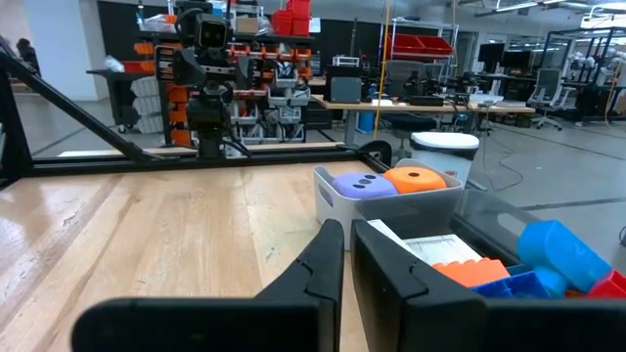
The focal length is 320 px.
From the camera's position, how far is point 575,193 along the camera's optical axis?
2854 millimetres

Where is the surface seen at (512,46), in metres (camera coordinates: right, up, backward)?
(3.203, 2.119, -5.091)

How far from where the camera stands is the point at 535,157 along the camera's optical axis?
12.668 feet

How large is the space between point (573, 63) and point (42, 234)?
21.836ft

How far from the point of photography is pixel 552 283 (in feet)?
0.90

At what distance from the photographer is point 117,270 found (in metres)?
0.37

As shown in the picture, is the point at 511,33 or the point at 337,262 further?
the point at 511,33

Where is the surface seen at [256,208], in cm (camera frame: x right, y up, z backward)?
(-9.7, -5.3, -53.7)

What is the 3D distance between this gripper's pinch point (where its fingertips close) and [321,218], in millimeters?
386

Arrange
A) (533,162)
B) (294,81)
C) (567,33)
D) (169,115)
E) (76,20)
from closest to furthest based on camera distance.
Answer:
(294,81), (169,115), (533,162), (76,20), (567,33)

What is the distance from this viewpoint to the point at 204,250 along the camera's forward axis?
1.364 feet

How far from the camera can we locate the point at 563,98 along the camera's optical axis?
525.1cm

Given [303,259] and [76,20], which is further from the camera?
[76,20]

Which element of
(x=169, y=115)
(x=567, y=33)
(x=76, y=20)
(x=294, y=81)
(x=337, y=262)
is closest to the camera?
(x=337, y=262)

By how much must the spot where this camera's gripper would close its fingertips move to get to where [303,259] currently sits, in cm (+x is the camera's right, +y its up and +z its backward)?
(-1.3, -0.1, 3.5)

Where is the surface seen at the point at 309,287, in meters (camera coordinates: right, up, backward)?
(-0.001, -0.021, -0.061)

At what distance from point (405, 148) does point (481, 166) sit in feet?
2.91

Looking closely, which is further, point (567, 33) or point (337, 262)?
point (567, 33)

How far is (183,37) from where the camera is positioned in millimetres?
573

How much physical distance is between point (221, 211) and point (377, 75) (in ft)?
8.03

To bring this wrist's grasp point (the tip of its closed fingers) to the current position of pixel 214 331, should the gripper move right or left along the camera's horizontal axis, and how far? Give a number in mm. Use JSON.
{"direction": "left", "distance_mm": 22}

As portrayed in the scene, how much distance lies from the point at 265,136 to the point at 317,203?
193.4 cm

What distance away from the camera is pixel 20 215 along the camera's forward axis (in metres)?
0.48

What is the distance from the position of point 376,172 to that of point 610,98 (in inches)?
242.25

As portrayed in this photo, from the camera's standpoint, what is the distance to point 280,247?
1.411 ft

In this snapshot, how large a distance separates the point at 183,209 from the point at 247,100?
1863 millimetres

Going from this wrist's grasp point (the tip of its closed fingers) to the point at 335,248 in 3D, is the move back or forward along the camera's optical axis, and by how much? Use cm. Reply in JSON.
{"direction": "back", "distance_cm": 2.9}
